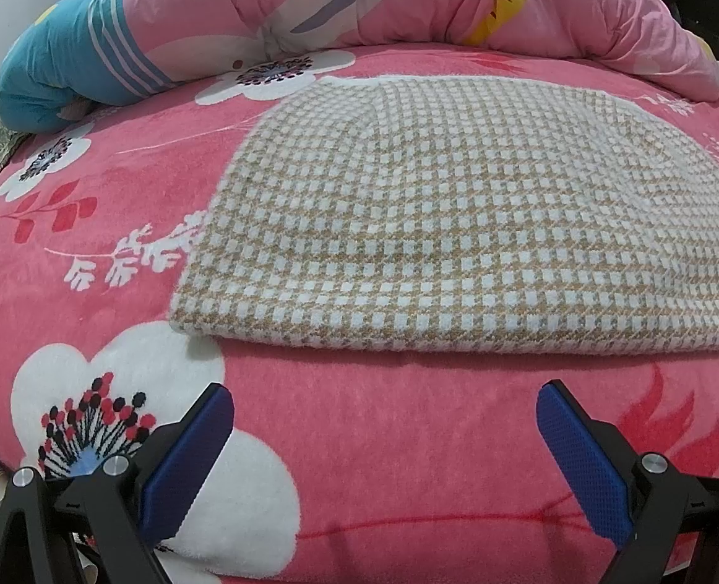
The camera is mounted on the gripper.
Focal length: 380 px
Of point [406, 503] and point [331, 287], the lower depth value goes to point [406, 503].
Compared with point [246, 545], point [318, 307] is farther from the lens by five centimetres.
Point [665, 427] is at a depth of fifteen centimetres.
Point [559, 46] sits forty-nine centimetres from the camera.
